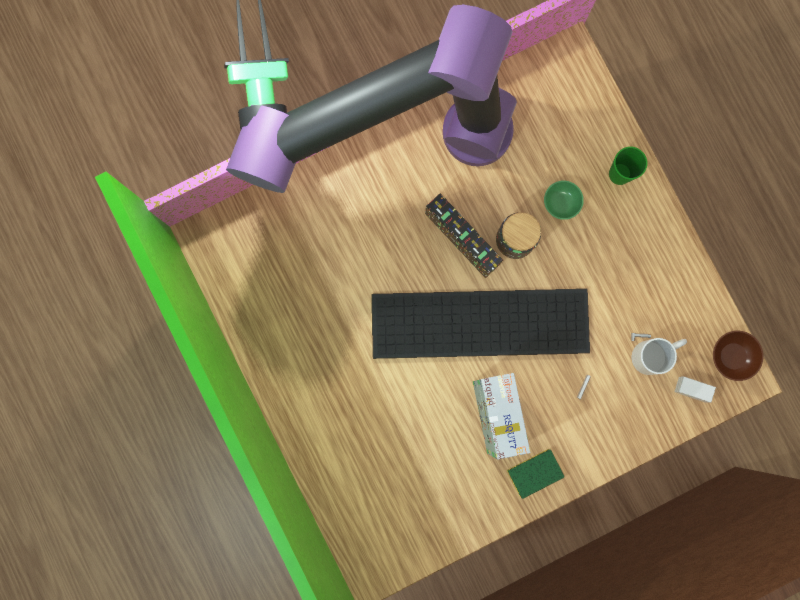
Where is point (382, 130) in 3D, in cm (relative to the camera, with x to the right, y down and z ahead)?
(-3.6, -34.6, 224.5)

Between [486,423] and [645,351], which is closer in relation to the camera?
[486,423]

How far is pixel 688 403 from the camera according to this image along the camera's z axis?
219.5 centimetres

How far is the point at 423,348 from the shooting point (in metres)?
2.191

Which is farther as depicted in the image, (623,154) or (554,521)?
(554,521)

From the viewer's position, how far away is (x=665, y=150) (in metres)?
2.935

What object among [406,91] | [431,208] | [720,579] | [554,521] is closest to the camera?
[406,91]

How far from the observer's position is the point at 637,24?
2.966 m

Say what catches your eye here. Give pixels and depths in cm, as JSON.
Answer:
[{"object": "box", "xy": [463, 235], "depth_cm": 213.3}, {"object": "bowl", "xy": [563, 200], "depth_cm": 222.8}]

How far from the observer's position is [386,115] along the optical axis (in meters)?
1.814

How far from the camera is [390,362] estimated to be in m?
2.202

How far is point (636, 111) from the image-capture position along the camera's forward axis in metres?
2.944

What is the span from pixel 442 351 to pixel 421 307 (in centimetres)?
9.7

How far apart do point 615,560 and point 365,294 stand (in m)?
0.880

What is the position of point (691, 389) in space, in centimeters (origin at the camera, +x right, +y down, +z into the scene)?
(57.3, 17.6, 215.9)

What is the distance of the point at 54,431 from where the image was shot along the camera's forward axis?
9.402 feet

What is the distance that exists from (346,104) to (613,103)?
0.693m

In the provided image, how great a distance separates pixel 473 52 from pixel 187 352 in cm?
65.7
